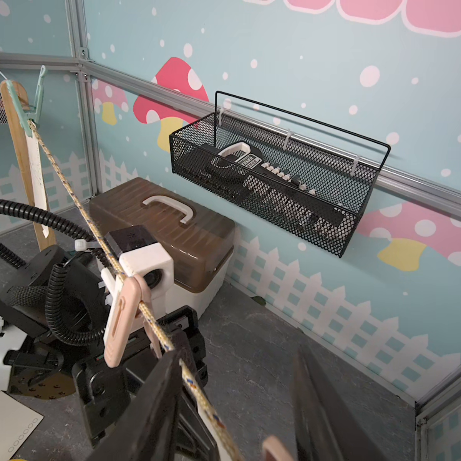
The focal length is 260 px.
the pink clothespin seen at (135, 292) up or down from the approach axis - down
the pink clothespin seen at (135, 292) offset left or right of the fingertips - left 2.5 inches
